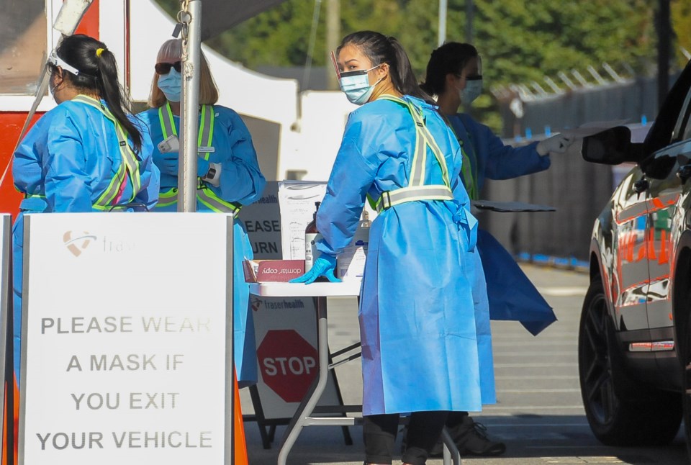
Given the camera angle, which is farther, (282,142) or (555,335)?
(282,142)

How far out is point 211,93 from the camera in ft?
40.9

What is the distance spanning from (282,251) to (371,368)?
2629mm

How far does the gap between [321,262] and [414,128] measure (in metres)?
0.67

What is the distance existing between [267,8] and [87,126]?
3.34 meters

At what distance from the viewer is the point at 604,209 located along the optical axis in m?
14.9

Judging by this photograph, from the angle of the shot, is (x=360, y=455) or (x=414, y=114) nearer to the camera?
(x=414, y=114)

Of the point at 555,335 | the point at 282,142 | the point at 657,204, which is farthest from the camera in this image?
the point at 282,142

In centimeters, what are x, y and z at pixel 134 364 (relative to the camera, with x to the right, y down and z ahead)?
(-75, 47, 951)

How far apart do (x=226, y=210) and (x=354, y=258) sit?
5.96 ft

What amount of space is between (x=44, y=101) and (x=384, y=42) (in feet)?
14.0

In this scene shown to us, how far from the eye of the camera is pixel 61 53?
435 inches

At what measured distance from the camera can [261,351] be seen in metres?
14.1

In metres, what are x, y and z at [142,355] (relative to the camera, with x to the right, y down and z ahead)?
(-0.73, 0.44, 9.52)

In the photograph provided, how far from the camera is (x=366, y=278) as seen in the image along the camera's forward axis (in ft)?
33.8

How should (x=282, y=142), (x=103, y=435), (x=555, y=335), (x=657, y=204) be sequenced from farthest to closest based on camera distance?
1. (x=282, y=142)
2. (x=555, y=335)
3. (x=657, y=204)
4. (x=103, y=435)

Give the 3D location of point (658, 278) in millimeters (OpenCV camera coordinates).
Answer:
(1444, 211, 12273)

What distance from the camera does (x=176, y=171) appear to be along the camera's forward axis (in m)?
12.4

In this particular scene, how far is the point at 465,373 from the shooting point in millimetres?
10227

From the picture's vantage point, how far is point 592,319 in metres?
14.9

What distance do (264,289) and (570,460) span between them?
11.2ft

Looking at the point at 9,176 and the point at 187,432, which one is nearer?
the point at 187,432

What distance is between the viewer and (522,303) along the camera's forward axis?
547 inches
